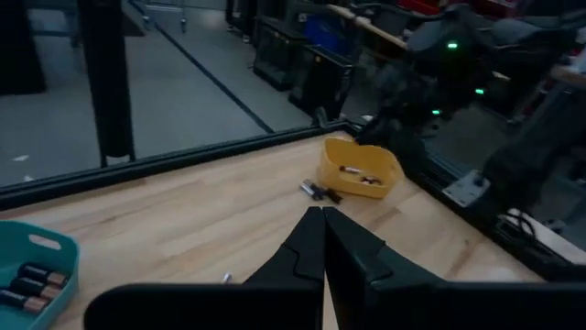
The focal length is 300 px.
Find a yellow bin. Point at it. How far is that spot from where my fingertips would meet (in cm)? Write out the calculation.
Where the fingertips would meet: pixel (322, 219), depth ≈ 11.0 cm
Yellow bin: pixel (369, 159), depth ≈ 61.9 cm
Ahead = object depth - fingertip depth = 61.9 - 11.0 = 50.9 cm
Right of the fingertips ≈ 14.5 cm
Down from the fingertips ≈ -3.7 cm
Distance = √(ahead² + right² + down²) = √(50.9² + 14.5² + (-3.7)²) = 53.1 cm
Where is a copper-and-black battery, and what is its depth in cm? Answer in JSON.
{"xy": [29, 303], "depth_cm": 28.3}
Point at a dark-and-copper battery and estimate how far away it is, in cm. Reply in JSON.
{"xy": [31, 270], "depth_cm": 30.4}
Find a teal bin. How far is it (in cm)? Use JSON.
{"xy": [31, 244], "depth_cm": 30.5}
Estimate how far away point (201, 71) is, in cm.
285.4
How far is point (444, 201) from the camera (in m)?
0.612
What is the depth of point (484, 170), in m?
0.573
